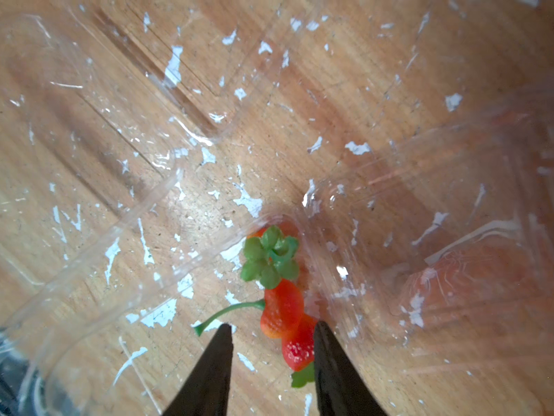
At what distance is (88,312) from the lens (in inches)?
6.28

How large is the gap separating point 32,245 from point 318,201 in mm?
190

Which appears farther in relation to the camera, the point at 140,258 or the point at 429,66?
the point at 140,258

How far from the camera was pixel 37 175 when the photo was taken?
0.143 meters

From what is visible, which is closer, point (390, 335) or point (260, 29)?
point (260, 29)

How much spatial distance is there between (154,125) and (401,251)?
0.147m

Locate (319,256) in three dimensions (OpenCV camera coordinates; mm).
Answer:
(23, 25, 129)

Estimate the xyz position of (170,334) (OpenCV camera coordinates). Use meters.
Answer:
(-0.070, 0.077, 0.154)

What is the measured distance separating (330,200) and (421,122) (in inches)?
2.14

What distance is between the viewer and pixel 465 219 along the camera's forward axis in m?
0.115

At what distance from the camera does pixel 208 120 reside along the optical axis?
0.401ft

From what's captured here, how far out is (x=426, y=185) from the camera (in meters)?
0.115

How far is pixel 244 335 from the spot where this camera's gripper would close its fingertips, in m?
0.059

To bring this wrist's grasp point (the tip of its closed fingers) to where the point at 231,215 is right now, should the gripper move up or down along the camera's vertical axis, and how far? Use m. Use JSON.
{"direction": "up", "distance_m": 0.046}

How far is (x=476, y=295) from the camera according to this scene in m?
0.122

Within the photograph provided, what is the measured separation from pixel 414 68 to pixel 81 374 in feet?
0.913

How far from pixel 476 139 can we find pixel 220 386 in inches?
5.59

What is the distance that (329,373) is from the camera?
73mm

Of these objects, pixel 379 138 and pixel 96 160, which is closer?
pixel 379 138

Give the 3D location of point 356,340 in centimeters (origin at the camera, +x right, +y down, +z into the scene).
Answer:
(4.6, 7.2, 13.6)

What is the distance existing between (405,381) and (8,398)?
305mm

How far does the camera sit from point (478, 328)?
0.125 meters

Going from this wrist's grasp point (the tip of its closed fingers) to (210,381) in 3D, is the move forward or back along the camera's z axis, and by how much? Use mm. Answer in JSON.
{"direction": "back", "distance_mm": 29}

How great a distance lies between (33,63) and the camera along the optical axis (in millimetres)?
129

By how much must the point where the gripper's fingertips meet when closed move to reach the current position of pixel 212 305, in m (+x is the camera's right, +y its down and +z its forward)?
(-0.040, 0.007, 0.049)
